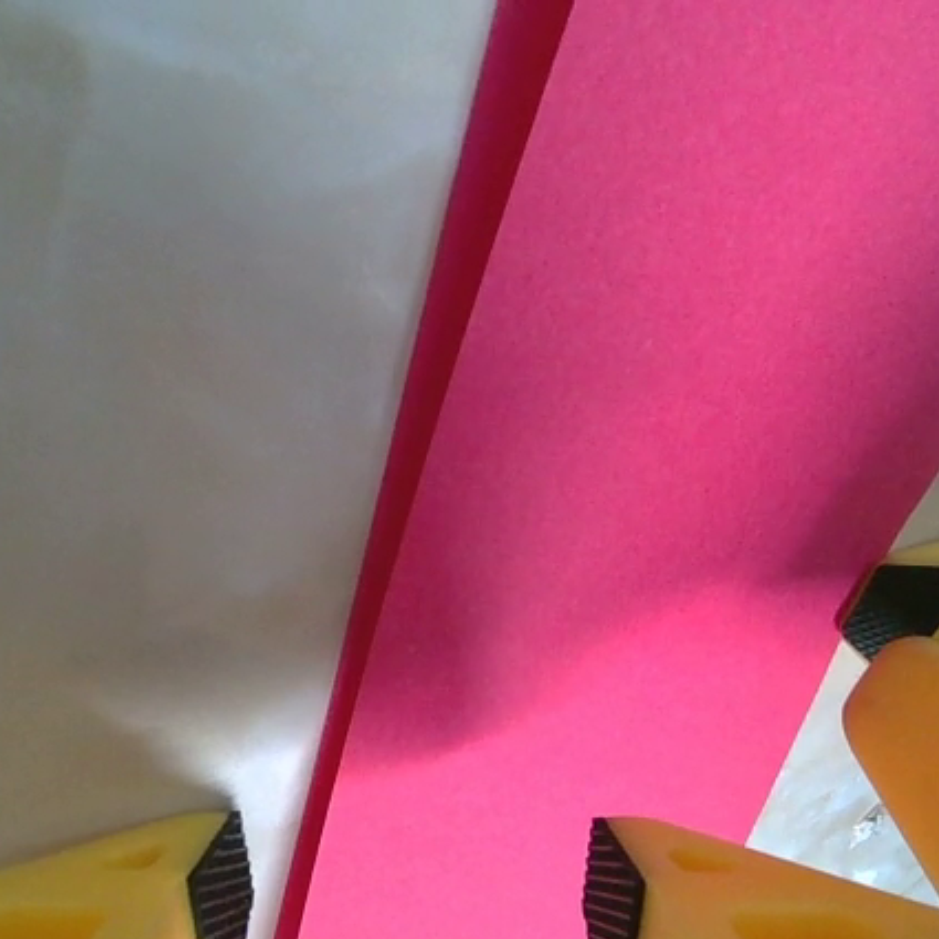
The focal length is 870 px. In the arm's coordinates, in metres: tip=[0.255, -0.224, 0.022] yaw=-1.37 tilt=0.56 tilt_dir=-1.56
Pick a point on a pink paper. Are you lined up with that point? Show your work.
Pink paper: pixel (792, 219)
Spot straight below the gripper: (376, 797)
Gap right in the image ≈ 0.050 m
Gap up in the image ≈ 0.059 m
Image right, in the arm's axes = (cos(yaw), sin(yaw)) = (cos(-1.37), sin(-1.37)) = (0.199, -0.980)
Image up, in the arm's axes = (-sin(yaw), cos(yaw)) = (0.980, 0.199)
Move = gap right * image right + gap up * image up = 0.050 * (0.199, -0.980) + 0.059 * (0.980, 0.199) = (0.068, -0.037) m
New position = tip + move = (0.255, -0.224) + (0.068, -0.037) = (0.323, -0.261) m
Distance to move = sqrt(0.068^2 + (-0.037)^2) = 0.077 m
Lined up (within 0.02 m)? 0.077 >= 0.02, so no
